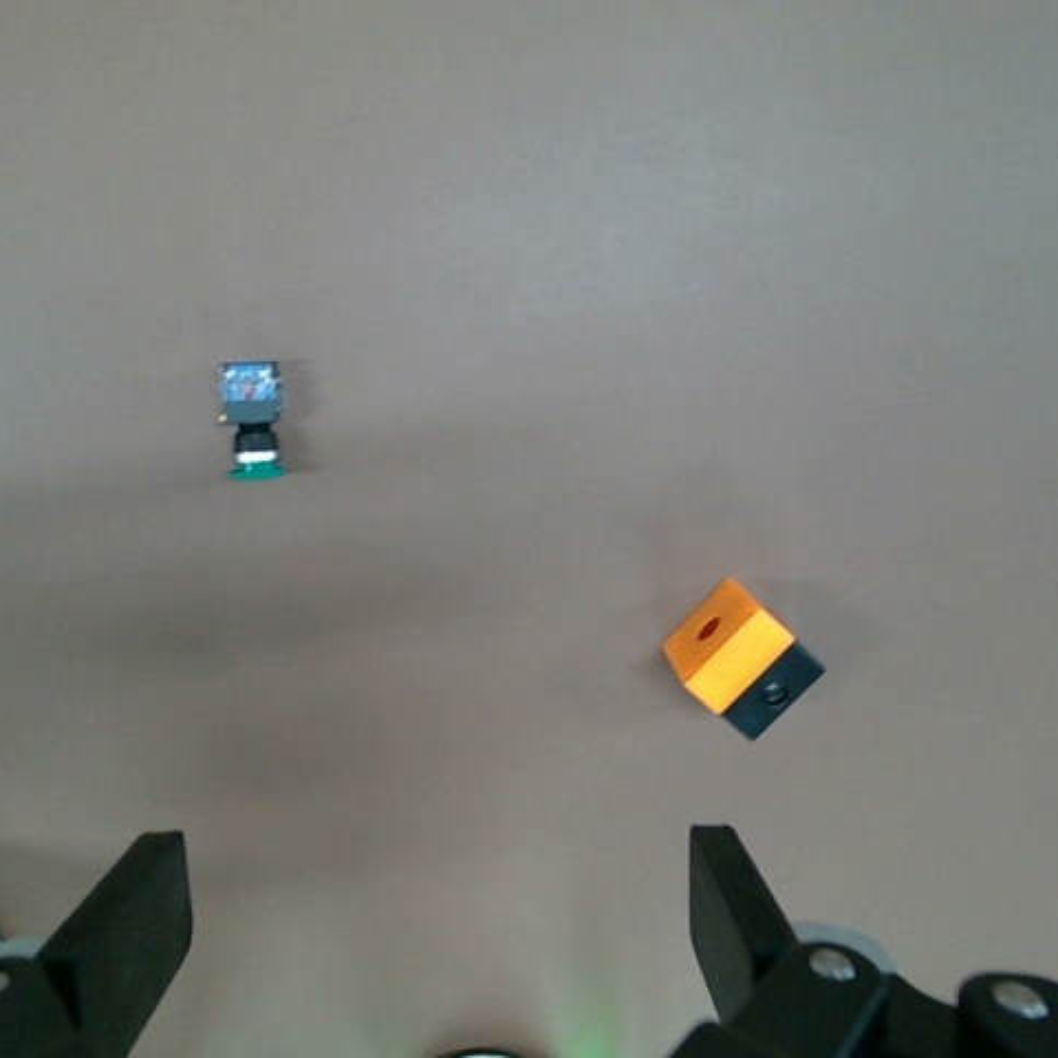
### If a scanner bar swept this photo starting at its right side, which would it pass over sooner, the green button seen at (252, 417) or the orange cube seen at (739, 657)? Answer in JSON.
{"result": "the orange cube"}

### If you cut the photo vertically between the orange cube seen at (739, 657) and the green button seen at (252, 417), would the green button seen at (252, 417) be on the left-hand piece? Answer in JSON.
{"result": "yes"}

